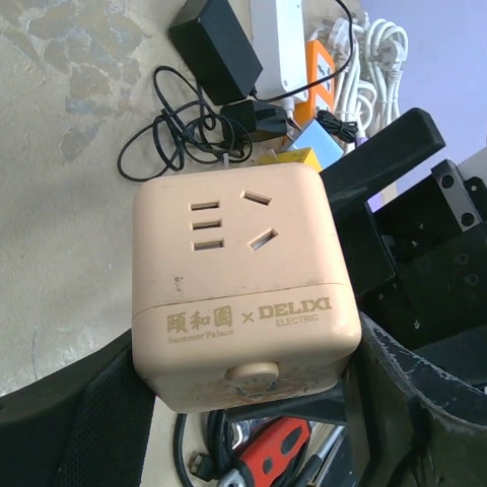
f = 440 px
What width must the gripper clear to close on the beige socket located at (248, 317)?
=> 5.4 cm
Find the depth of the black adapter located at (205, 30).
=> 30.6 cm
